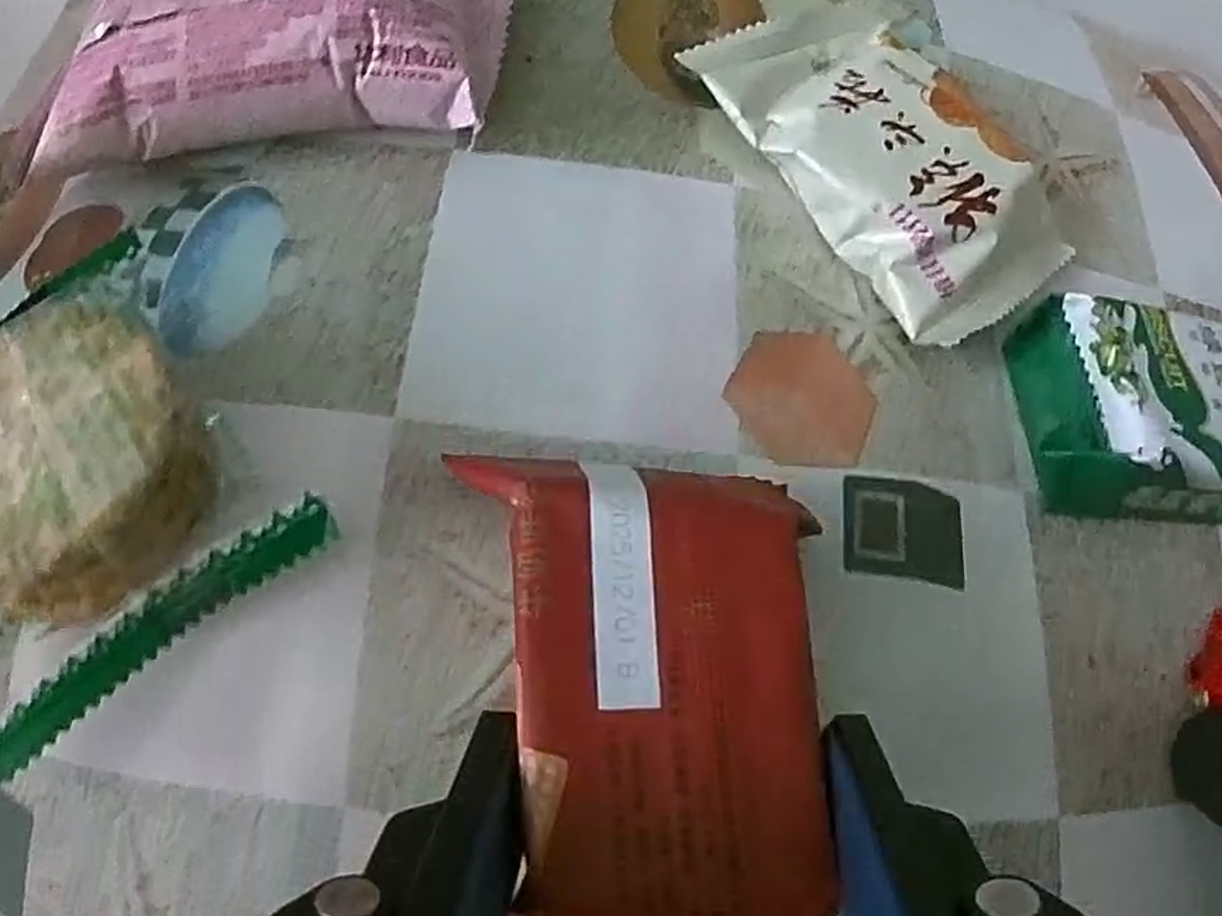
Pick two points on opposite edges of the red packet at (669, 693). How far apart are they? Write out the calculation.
Real size ≈ 3.9 cm
Endpoints: (515, 706), (814, 682)
Size in pixels = √((814 − 515)² + (706 − 682)²) = 300 px
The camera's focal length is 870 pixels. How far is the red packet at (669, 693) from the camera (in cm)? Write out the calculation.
Distance from the camera = focal length × real size / size in pixels = 870 × 3.9 / 300 = 11.3 cm
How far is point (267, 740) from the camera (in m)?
0.121
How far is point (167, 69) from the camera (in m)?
0.131
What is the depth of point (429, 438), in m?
0.145
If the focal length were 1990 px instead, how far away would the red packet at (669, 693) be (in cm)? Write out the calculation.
Distance from the camera = focal length × real size / size in pixels = 1990 × 3.9 / 300 = 25.9 cm
